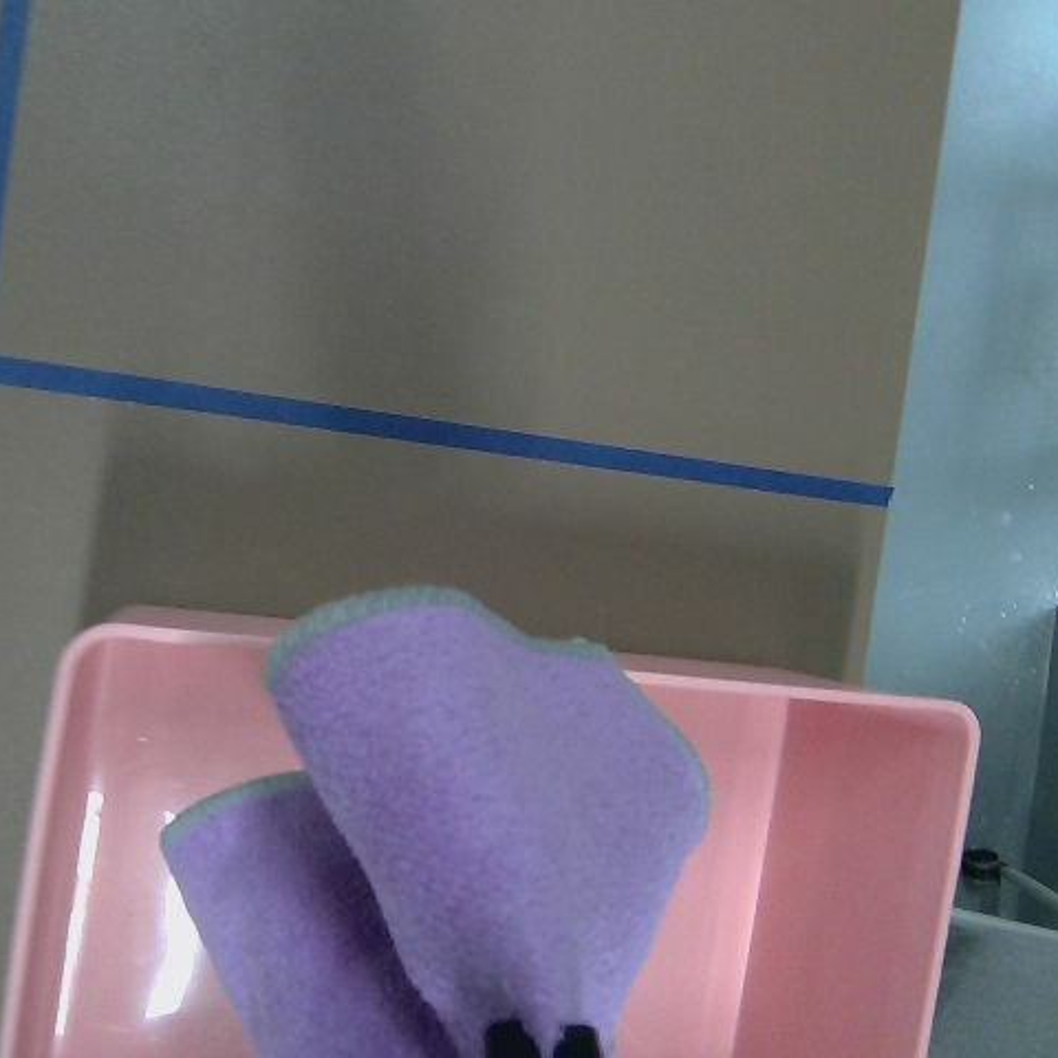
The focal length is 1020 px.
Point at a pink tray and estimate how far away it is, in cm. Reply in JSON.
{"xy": [799, 946], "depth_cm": 42.6}
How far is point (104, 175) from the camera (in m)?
0.370
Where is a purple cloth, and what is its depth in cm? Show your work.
Position in the image: (521, 805)
Endpoints: (416, 590), (621, 1005)
Apparent size = sqrt((621 - 416)**2 + (1005 - 590)**2) = 463 px
True size ~ 7.8 cm
Distance from the camera = focal length * true size / apparent size = 1020 * 7.8 / 463 = 17.2 cm
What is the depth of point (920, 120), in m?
0.466
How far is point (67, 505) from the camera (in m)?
0.375
